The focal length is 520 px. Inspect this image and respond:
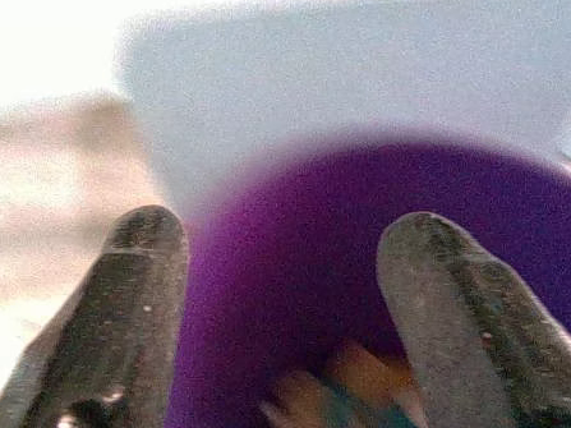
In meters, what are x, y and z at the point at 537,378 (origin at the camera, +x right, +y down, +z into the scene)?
(0.030, 0.019, 0.064)

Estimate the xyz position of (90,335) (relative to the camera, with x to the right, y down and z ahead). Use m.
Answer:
(-0.024, 0.015, 0.062)

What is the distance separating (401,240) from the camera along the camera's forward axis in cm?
9.9

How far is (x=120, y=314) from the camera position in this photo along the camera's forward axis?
6.5 cm

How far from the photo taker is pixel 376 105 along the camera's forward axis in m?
0.391

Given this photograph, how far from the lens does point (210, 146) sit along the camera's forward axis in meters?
0.396

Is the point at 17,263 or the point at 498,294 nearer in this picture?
the point at 498,294

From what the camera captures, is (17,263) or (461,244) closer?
(461,244)

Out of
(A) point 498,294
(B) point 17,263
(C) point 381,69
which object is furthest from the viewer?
(B) point 17,263

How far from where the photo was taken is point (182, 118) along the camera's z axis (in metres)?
0.377

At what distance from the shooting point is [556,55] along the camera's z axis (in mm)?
381

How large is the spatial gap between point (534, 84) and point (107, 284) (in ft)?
1.319

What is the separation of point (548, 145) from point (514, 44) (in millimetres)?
105

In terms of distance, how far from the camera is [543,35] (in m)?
0.370

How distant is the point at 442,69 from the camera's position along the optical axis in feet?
1.242

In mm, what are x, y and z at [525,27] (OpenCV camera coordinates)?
(166, -129, 365)

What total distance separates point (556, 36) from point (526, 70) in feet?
0.095

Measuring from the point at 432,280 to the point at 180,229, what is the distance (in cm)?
4.5

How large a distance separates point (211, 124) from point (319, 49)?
0.315 ft

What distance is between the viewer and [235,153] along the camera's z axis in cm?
40.3

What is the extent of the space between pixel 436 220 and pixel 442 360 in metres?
0.027

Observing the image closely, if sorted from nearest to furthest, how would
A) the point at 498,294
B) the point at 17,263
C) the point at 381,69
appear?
the point at 498,294 < the point at 381,69 < the point at 17,263
